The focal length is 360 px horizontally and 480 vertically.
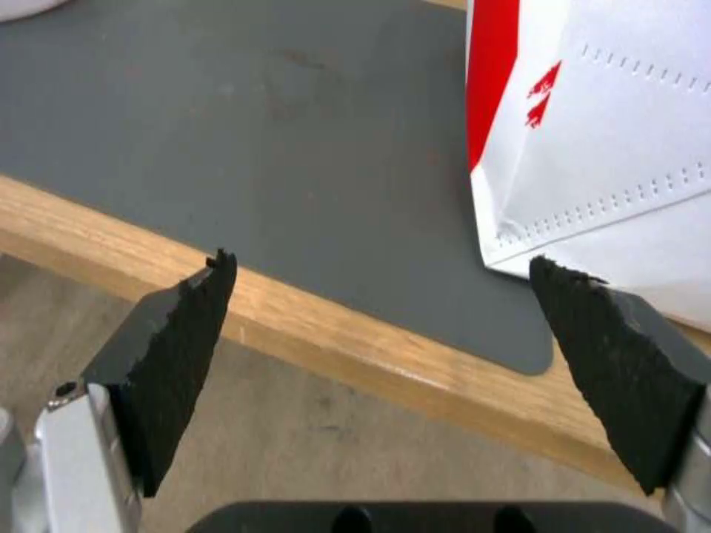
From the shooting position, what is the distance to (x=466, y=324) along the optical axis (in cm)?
20.5

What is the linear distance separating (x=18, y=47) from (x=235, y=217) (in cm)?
29.1

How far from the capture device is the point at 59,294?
103.8 cm

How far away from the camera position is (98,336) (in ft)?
3.25

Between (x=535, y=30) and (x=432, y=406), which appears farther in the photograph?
(x=432, y=406)

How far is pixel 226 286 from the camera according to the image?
0.12 metres

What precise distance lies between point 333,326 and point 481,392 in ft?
0.27

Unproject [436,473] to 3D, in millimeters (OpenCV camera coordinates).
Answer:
(197, 373, 874)

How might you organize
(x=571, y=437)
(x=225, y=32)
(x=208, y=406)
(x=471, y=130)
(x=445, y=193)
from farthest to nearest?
1. (x=208, y=406)
2. (x=225, y=32)
3. (x=445, y=193)
4. (x=471, y=130)
5. (x=571, y=437)

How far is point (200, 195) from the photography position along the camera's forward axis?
24.7 centimetres

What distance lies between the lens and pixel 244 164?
0.875 feet

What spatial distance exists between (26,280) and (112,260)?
116.6cm

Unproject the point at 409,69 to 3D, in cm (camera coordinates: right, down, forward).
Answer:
(5.5, -15.0, 36.0)

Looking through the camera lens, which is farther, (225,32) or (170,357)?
(225,32)

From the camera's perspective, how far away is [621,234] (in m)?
0.18

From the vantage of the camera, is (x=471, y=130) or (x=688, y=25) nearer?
(x=688, y=25)

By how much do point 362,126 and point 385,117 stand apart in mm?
24

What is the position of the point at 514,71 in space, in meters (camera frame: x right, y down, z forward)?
(0.078, -0.073, 0.176)

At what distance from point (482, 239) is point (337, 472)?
2.474 feet

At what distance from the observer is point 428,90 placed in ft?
1.12

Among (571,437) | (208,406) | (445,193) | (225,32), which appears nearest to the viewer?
(571,437)

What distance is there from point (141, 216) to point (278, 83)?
0.16m

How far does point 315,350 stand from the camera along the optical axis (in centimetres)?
19.5
